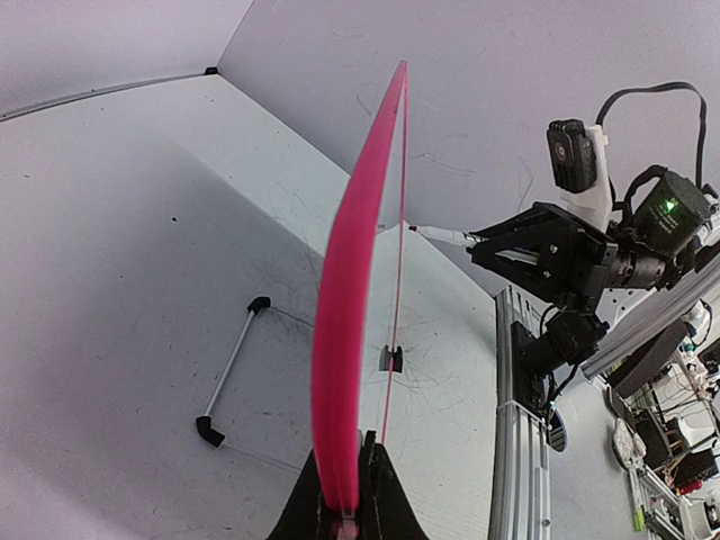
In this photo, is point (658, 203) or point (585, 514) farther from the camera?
point (585, 514)

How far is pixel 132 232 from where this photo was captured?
1.079 feet

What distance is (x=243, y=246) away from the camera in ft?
1.34

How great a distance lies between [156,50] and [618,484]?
1.16 metres

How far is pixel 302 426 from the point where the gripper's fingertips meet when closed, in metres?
0.24

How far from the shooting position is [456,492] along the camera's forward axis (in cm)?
34.9

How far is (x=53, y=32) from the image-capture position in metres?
0.30

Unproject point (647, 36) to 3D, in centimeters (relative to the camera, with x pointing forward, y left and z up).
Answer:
(43.6, -50.8, 38.7)

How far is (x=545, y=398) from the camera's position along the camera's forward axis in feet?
1.78

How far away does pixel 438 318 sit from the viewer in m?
0.55

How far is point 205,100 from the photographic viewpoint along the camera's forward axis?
56.9cm

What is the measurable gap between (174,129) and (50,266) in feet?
0.94

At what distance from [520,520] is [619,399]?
2.295 feet

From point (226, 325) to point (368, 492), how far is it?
28.6 cm

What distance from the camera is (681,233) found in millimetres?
233

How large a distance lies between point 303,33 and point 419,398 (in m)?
0.64

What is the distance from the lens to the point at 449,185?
0.67m

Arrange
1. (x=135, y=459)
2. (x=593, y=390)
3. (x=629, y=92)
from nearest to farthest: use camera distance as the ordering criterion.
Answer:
(x=135, y=459), (x=629, y=92), (x=593, y=390)

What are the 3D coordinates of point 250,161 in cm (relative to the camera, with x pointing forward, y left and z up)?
(52.8, 14.4, 14.6)

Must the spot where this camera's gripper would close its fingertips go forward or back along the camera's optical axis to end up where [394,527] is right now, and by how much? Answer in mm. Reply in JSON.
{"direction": "back", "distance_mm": 36}

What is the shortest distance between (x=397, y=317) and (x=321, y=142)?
0.39m

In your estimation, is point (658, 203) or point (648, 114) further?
point (648, 114)

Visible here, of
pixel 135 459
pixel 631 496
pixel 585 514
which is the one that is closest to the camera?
pixel 135 459

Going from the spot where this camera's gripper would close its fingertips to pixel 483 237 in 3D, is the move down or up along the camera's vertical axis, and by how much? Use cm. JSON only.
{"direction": "up", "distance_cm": 7.1}

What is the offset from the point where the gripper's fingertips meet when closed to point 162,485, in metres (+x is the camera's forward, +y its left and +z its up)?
(0.115, 0.128, -0.099)

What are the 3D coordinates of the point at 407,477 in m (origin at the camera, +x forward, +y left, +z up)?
(0.329, -0.056, -0.207)

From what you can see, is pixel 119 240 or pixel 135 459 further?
pixel 119 240
